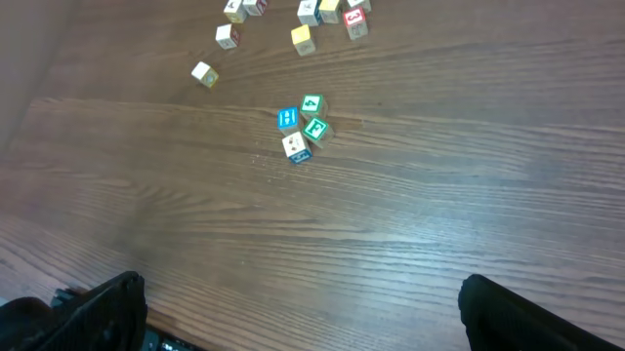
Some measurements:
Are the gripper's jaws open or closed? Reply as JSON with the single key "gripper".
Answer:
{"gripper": "open"}
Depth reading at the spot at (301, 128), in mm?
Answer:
approximately 470mm
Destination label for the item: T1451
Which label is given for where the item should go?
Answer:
T1451
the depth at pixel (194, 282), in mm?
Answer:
approximately 468mm
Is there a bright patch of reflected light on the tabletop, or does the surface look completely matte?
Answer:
There is a soft bright patch of reflected light on the tabletop.
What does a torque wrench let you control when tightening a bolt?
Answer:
It lets you control how much turning force is applied to the bolt.
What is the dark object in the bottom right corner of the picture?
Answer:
It is one of the gripper's black fingers.
